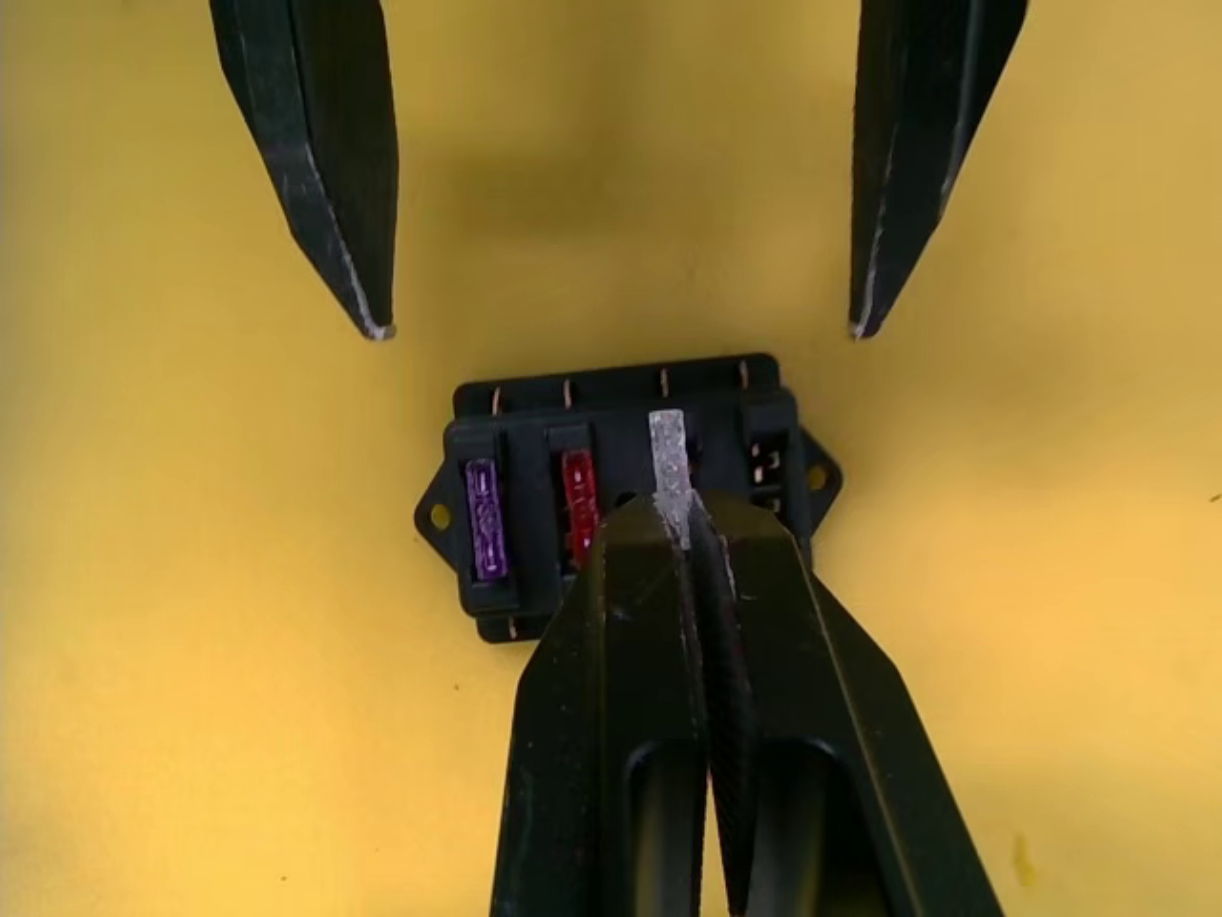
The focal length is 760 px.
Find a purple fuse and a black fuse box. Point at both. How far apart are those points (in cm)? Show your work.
Purple fuse: at (482, 469), depth ≈ 13.6 cm
Black fuse box: at (545, 449), depth ≈ 13.9 cm
Offset across the image ≈ 1.2 cm
Depth offset = 13.9 - 13.6 = 0.3 cm
Total distance = √(offset across the image² + depth offset²) = √(1.2² + 0.3²) = 1.2 cm
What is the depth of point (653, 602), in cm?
6.9
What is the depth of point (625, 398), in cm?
14.6
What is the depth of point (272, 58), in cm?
9.0
